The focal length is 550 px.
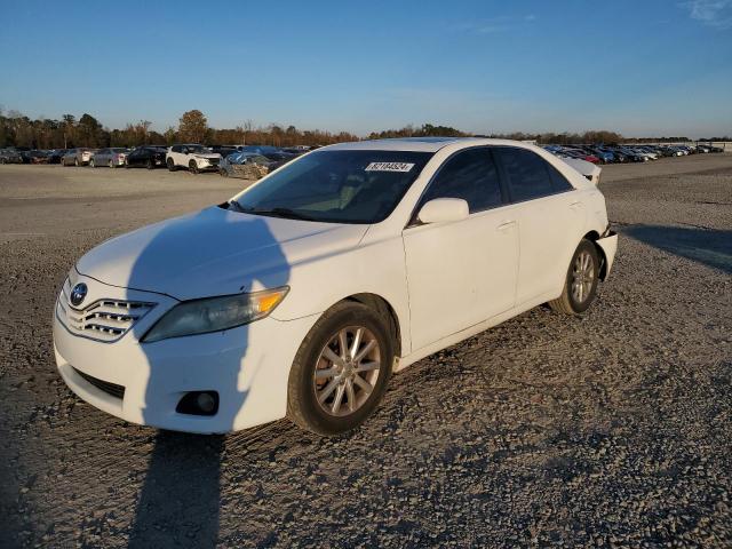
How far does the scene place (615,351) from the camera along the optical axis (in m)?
4.21

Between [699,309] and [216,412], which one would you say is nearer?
[216,412]

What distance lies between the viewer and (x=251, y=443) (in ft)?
9.87

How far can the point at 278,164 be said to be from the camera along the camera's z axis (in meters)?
25.5

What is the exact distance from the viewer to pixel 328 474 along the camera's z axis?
107 inches

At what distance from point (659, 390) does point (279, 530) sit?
2.59 metres

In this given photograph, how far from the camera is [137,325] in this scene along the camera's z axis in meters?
2.62

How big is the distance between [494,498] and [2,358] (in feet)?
11.9

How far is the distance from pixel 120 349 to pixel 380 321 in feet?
4.37

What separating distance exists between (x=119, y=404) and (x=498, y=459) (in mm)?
1914

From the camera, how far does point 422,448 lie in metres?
2.92

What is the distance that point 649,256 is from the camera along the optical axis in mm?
7594

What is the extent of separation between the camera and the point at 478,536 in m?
2.26

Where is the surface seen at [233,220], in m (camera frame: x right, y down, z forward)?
(-0.88, -0.36, 3.68)

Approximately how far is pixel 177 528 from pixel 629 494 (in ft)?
6.56

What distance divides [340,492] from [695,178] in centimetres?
2830

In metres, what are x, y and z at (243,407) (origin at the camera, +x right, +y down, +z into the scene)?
(-0.59, 0.64, 2.66)

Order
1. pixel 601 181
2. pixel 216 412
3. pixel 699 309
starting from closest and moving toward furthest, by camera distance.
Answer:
1. pixel 216 412
2. pixel 699 309
3. pixel 601 181

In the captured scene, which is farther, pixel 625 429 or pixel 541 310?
pixel 541 310

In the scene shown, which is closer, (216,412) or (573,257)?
(216,412)

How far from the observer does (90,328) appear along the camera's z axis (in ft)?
9.23

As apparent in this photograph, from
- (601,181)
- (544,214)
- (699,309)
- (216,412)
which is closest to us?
(216,412)

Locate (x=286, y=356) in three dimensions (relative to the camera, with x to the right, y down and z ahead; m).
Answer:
(-0.39, 0.40, 2.71)
